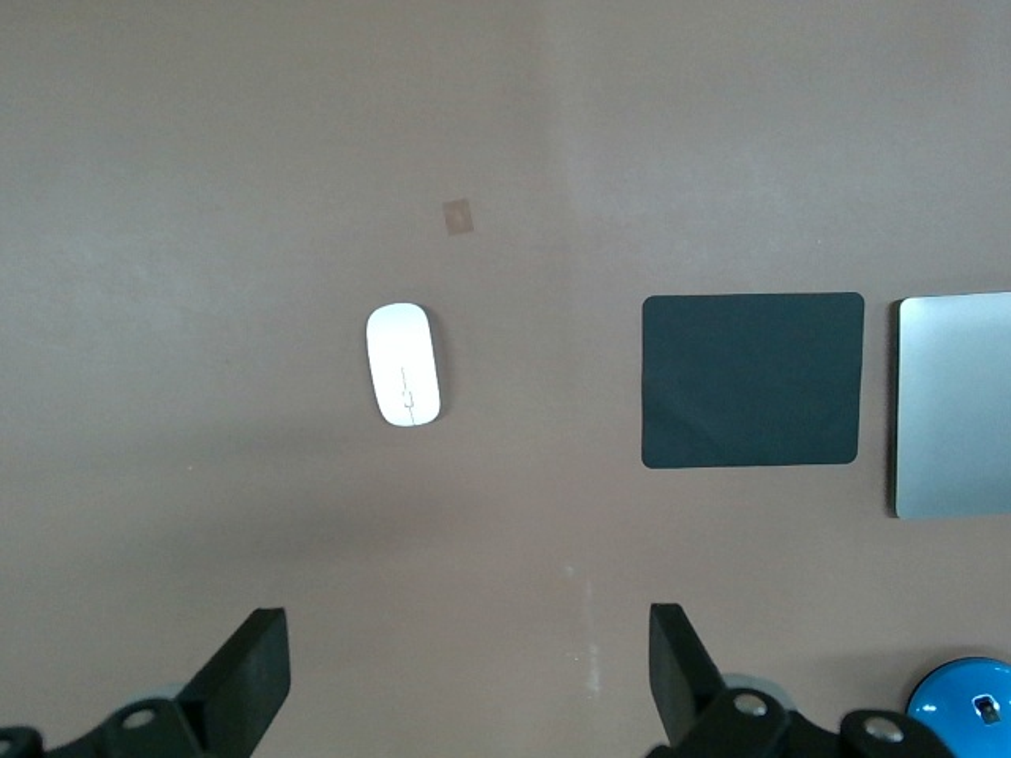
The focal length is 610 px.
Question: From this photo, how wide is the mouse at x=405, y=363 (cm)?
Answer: Around 6.0 centimetres

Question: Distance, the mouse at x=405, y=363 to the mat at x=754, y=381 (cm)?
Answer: Around 32.5 centimetres

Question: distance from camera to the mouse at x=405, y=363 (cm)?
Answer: Around 56.1 centimetres

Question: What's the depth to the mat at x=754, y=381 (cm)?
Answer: Around 57.2 centimetres

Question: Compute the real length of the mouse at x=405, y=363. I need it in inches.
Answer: Around 4.5 inches

